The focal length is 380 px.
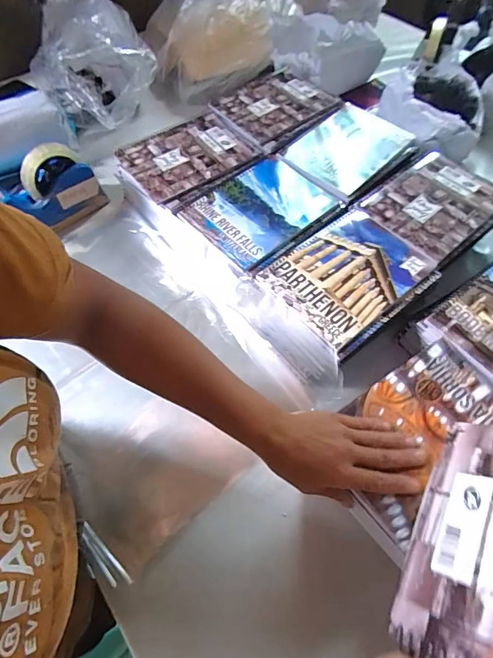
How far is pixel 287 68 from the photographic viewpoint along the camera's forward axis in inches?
29.32

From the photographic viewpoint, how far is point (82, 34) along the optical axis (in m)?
0.68

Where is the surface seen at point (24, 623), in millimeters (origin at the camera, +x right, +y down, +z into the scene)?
(-134, 178, 228)

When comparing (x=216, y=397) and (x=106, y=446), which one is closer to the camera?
(x=216, y=397)

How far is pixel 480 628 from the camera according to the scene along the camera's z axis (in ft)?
0.64

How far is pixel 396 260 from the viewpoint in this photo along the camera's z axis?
513mm

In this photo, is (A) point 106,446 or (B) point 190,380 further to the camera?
(A) point 106,446

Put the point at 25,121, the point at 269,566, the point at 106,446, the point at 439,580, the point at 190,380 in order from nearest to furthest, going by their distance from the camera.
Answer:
the point at 439,580 < the point at 190,380 < the point at 269,566 < the point at 106,446 < the point at 25,121

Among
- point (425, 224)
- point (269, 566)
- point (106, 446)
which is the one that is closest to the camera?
point (269, 566)

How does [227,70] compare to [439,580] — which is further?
[227,70]

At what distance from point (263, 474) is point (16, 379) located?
0.29 metres

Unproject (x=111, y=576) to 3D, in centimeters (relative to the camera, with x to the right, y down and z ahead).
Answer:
(-14.2, 26.0, 39.6)

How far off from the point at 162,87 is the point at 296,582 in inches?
38.09

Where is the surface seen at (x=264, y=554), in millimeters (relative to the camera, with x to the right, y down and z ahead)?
(20, 252, 422)

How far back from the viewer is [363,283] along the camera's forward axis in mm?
493

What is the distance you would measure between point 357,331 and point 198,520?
0.29 metres

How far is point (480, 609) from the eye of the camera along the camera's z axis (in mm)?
199

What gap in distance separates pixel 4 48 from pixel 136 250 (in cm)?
66.6

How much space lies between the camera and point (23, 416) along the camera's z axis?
26.1cm

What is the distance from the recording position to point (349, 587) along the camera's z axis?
39.6 cm

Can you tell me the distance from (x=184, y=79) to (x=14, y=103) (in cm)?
34.2

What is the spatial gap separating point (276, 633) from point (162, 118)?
896 millimetres

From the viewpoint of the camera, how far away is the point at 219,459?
0.46 meters
